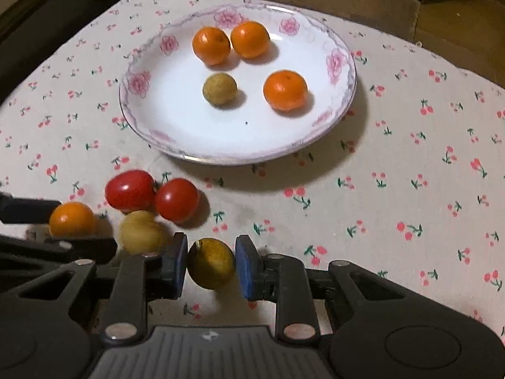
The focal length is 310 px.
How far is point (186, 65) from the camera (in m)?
0.271
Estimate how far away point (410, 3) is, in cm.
30.9
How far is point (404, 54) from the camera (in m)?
0.234
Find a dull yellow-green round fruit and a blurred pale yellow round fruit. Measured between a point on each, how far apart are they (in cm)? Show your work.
Dull yellow-green round fruit: pixel (211, 262), depth: about 13.4 cm
Blurred pale yellow round fruit: pixel (141, 232), depth: about 17.6 cm
Gap across the image: about 4.2 cm
Depth gap = 17.6 - 13.4 = 4.2 cm
Total distance = sqrt(gap across the image^2 + depth gap^2) = sqrt(4.2^2 + 4.2^2) = 5.9 cm
